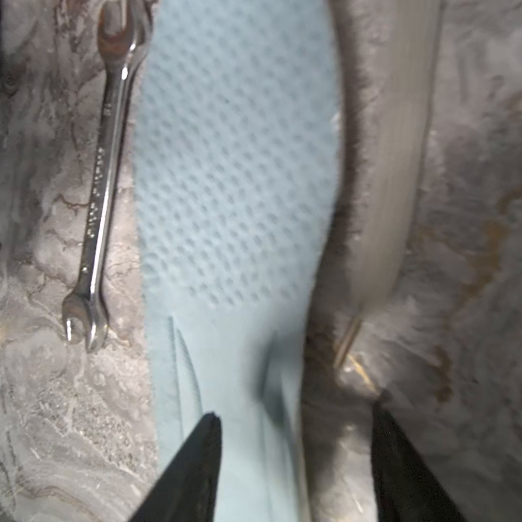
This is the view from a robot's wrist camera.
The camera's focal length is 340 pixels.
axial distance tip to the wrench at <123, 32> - 94 mm
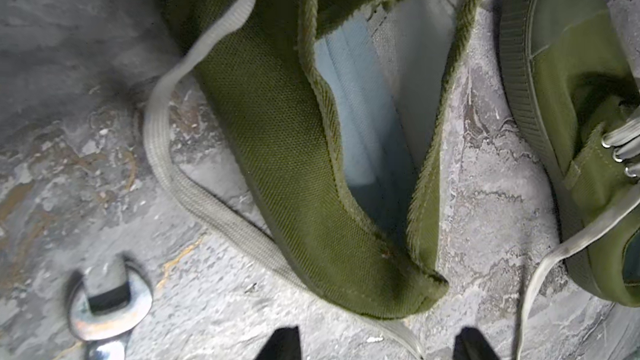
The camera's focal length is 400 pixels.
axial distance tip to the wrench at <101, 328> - 37 mm
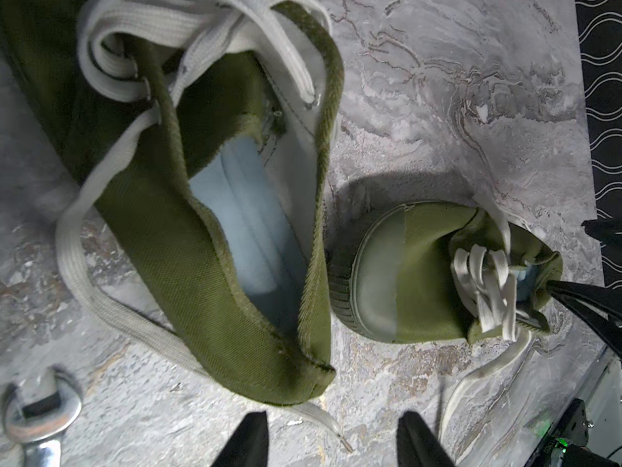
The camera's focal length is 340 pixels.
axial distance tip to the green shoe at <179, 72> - 64 mm
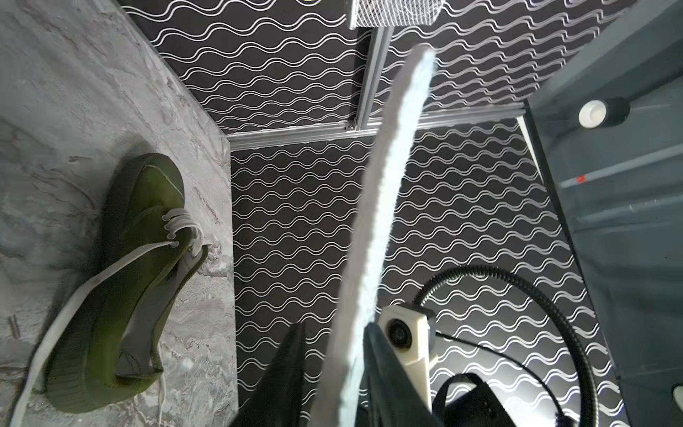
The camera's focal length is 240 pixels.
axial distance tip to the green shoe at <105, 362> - 61 mm
